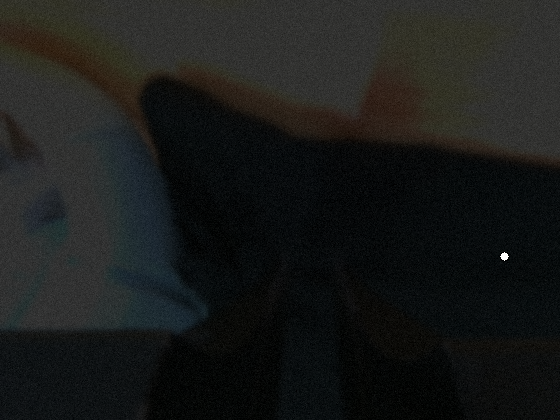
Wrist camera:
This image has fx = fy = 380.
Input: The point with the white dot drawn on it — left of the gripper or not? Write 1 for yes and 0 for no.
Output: 0
